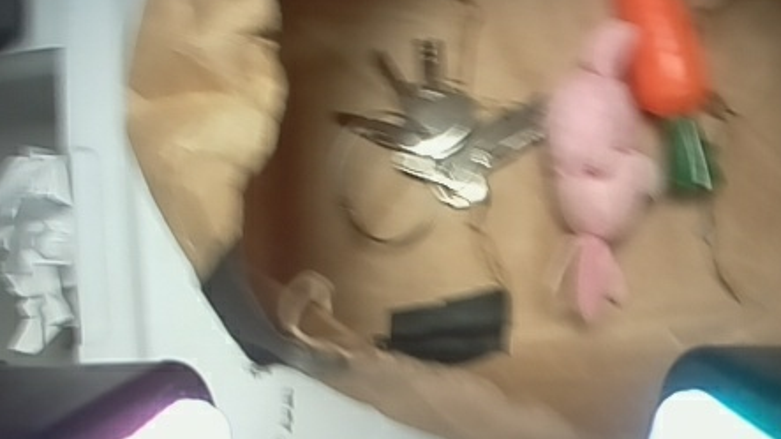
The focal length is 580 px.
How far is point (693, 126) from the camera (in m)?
0.233
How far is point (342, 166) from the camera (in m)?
0.242
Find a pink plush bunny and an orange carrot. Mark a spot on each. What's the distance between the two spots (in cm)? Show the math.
Pink plush bunny: at (605, 178), depth ~ 21.0 cm
Orange carrot: at (669, 69), depth ~ 22.7 cm
Offset across the image ~ 5.3 cm
Depth offset = 22.7 - 21.0 = 1.7 cm
Total distance = sqrt(offset across the image**2 + depth offset**2) = sqrt(5.3**2 + 1.7**2) = 5.6 cm
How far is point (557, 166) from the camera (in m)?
0.220
